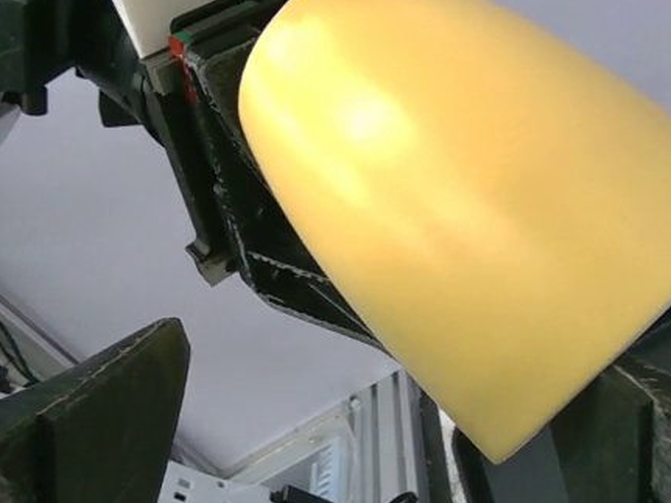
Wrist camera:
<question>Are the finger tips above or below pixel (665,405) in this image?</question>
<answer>above</answer>
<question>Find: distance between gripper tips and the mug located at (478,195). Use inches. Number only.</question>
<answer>2.1</answer>
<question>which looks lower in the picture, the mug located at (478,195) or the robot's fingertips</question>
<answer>the robot's fingertips</answer>
